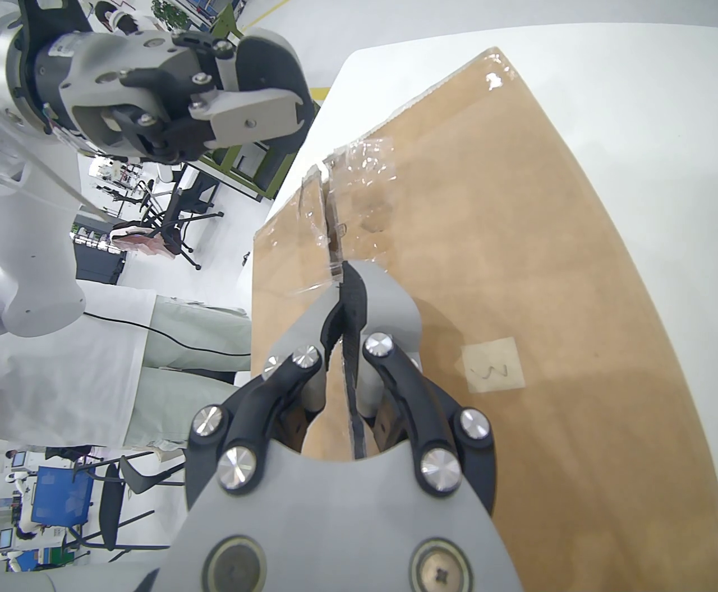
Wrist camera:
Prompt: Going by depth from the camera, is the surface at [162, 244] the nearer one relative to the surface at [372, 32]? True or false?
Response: false

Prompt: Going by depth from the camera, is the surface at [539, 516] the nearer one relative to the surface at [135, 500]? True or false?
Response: true

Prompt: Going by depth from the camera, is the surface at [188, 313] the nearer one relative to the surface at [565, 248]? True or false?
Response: false

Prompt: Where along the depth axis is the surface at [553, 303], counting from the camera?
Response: 9.2 cm

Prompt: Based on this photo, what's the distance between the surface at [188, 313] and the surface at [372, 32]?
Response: 209.2 cm

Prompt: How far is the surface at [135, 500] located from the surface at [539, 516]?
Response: 344.1 cm

